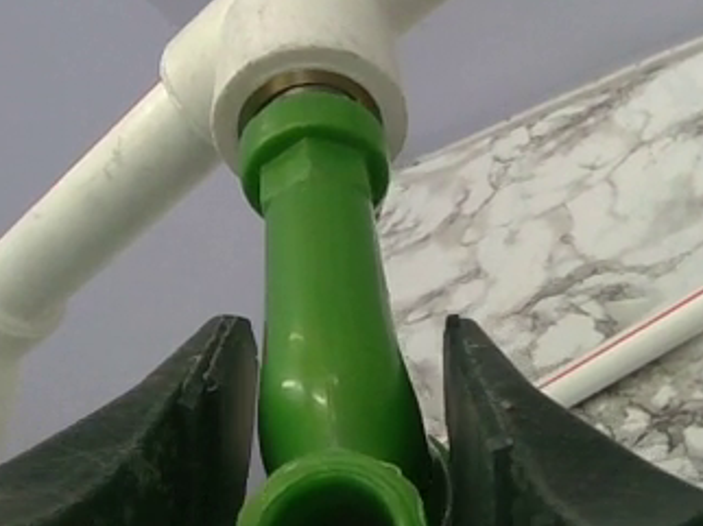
> How far does the camera sit from point (x=636, y=378)?
54.8 cm
> Given point (x=22, y=509) and point (x=49, y=55), return the one farther from the camera.
Point (x=49, y=55)
> Compute the depth of point (x=529, y=27) in camera coordinates.
73.3 cm
